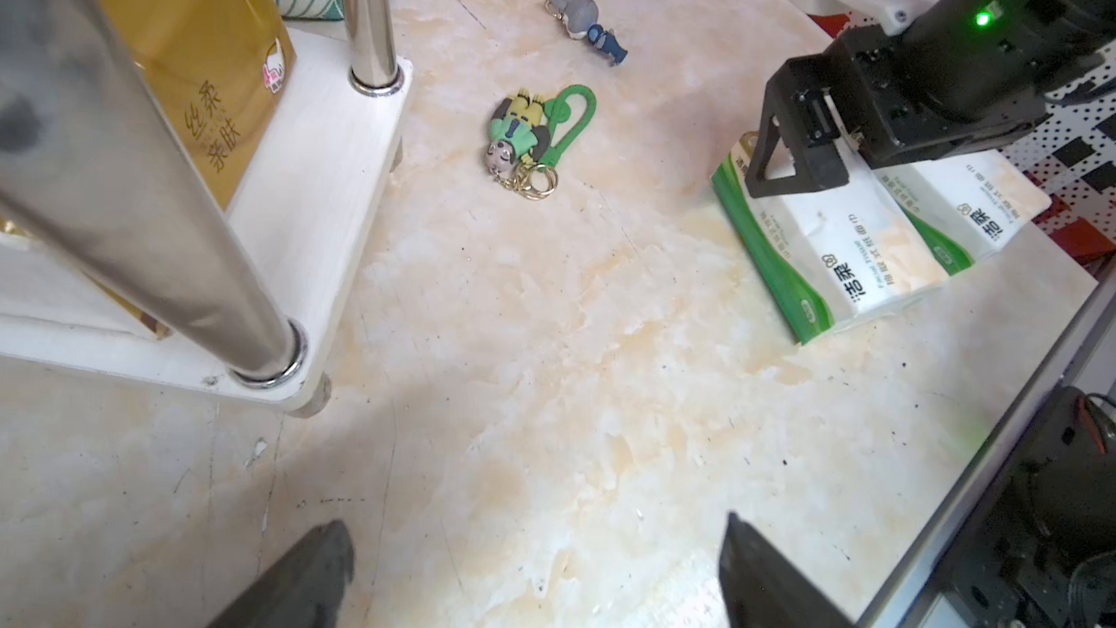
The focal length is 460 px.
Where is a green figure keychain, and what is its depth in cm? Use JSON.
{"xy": [523, 151], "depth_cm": 32.8}
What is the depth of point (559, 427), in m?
0.263
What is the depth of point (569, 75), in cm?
39.0
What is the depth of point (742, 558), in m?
0.080
